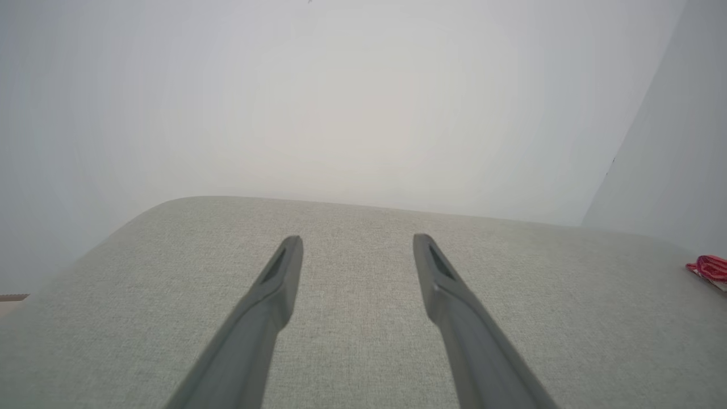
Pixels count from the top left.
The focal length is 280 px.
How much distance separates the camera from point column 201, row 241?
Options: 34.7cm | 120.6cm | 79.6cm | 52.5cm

34.7cm

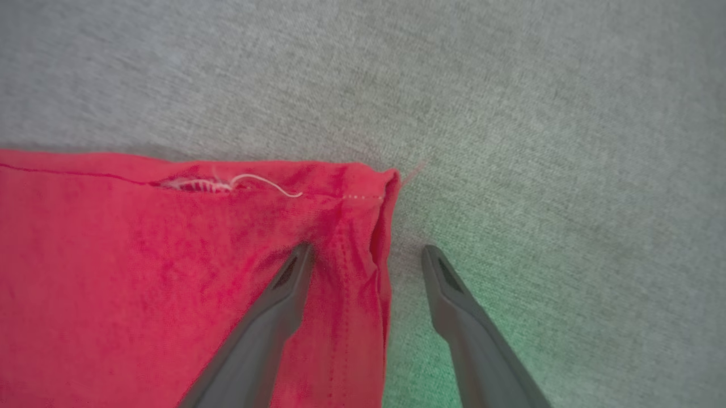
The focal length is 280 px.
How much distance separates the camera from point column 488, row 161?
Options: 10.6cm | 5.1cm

10.6cm

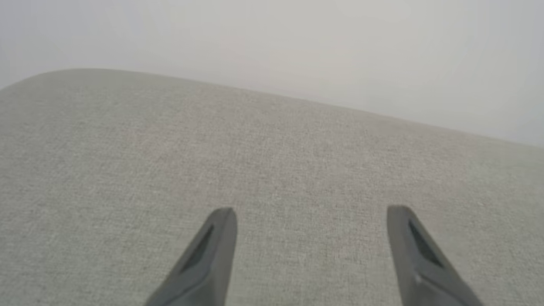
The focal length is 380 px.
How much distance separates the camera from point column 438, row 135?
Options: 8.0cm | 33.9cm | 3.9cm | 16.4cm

33.9cm

